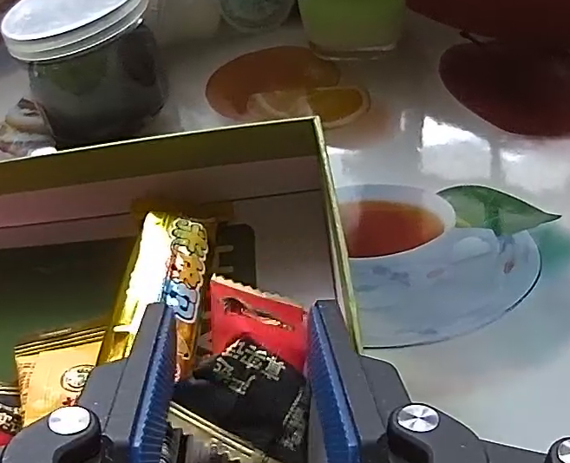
From the viewpoint of this photo, the spot at pixel column 375, row 54 is 0.25 m away.
The spot at pixel column 109, row 74 is at a depth of 0.22 m.
The distance between the lens and the spot at pixel column 14, row 216 is 0.19 m.
The spot at pixel column 28, row 9 is at a depth of 0.21 m.
